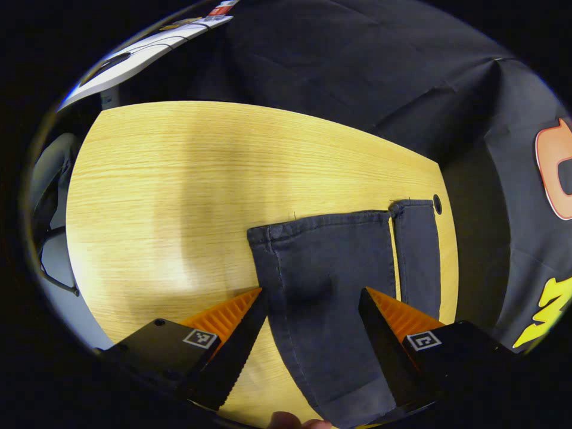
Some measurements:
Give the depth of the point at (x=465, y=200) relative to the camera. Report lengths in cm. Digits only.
37.1
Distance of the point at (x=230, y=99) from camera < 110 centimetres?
Yes
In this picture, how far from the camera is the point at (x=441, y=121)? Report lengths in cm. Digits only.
36.9
